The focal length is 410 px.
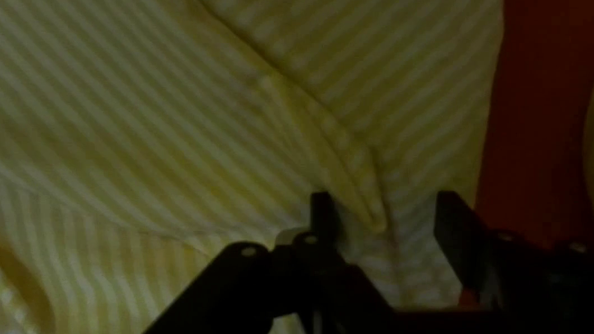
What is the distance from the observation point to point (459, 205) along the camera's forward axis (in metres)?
0.149

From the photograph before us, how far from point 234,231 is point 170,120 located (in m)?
0.049

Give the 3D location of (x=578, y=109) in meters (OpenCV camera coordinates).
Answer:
(0.130, -0.027, 0.186)

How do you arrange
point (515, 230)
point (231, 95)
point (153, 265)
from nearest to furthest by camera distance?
1. point (231, 95)
2. point (153, 265)
3. point (515, 230)

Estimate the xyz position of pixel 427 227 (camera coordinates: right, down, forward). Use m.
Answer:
(0.053, 0.025, 0.165)

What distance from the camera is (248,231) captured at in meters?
0.163

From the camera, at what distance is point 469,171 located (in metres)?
0.165

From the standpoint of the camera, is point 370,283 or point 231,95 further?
point 231,95

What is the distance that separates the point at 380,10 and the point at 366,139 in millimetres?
46

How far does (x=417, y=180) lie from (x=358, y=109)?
0.120 ft

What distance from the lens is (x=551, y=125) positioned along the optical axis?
18.7 cm

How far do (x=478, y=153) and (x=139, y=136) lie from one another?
134mm

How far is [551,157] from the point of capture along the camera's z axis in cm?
19.1

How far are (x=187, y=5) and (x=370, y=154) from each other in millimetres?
82

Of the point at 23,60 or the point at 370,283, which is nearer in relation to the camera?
the point at 370,283

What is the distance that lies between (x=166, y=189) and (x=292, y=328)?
0.257ft

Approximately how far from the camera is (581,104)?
0.608 ft

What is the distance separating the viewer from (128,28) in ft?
0.464

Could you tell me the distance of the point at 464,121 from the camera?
0.156 metres

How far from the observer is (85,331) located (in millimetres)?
168

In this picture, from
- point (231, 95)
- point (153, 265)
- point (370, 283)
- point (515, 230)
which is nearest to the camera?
point (370, 283)

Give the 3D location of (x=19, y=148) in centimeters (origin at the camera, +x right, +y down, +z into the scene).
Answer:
(-10.1, -0.7, 15.4)
